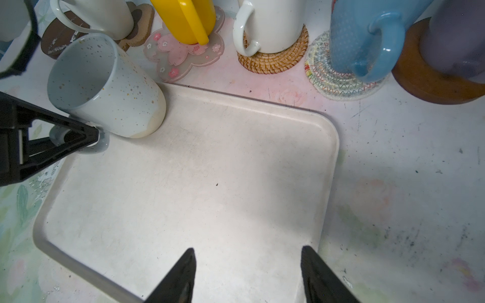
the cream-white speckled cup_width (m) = 0.084
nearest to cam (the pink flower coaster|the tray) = tray
